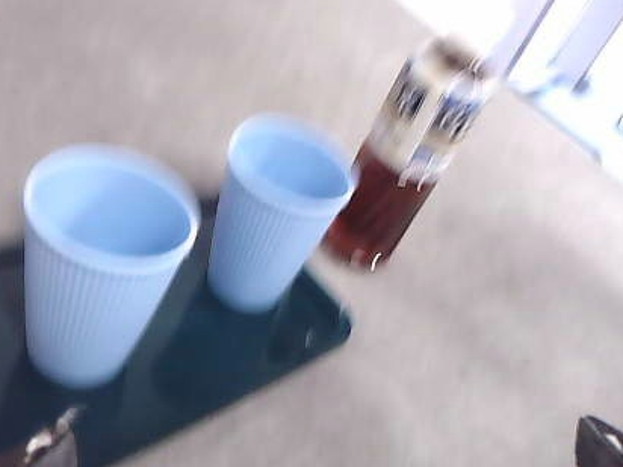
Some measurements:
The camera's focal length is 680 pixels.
How far away does the spot at pixel (288, 156) sit from the point where this was shot?
Answer: Approx. 47.1 centimetres.
farther from camera: the spot at pixel (345, 197) or the spot at pixel (49, 295)?
Answer: The spot at pixel (345, 197).
In this picture, how far from the camera is the spot at pixel (251, 17)?
Answer: Approx. 84.2 centimetres.
